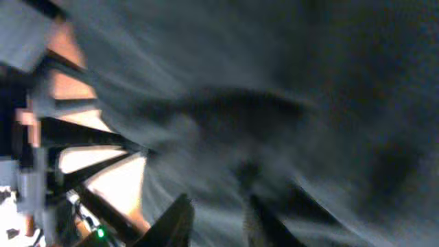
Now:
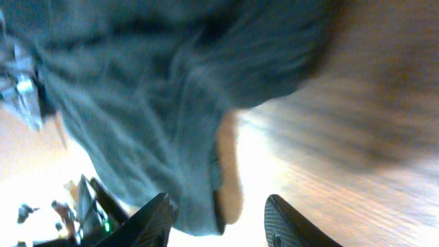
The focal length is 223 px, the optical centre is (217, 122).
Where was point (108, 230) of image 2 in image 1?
[101, 236]
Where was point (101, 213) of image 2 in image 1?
[89, 217]
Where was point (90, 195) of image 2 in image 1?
[70, 198]
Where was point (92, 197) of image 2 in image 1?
[74, 200]
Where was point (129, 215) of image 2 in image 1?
[129, 218]
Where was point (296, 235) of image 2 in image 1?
on the gripper
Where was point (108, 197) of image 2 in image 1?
[95, 199]
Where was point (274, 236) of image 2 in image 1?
on the gripper
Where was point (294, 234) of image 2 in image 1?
on the gripper
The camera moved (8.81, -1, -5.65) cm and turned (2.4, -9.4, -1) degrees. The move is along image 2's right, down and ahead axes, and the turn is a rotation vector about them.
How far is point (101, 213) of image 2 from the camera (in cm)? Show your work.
Match in image 1: (89, 217)
Lens distortion: small
Corrected for the turn = (89, 217) rotated by (-2.4, 9.4, 1) degrees = (130, 219)
Parallax in x = 130 − 101 = 29 px
Pixels from centre = 130 − 217 = -87 px
Depth = (focal length × move right − pixels from centre × move ahead) / parallax = (223 × 8.81 − (-87) × (-5.65)) / 29 = (1964.63 − 491.55) / 29 = 1473.08 / 29 = 50.8 cm
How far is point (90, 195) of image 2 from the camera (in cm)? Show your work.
Match in image 1: (70, 198)
Lens distortion: small
Corrected for the turn = (70, 198) rotated by (-2.4, 9.4, 1) degrees = (115, 199)
Parallax in x = 115 − 90 = 25 px
Pixels from centre = 115 − 217 = -102 px
Depth = (focal length × move right − pixels from centre × move ahead) / parallax = (223 × 8.81 − (-102) × (-5.65)) / 25 = (1964.63 − 576.3) / 25 = 1388.33 / 25 = 55.5 cm
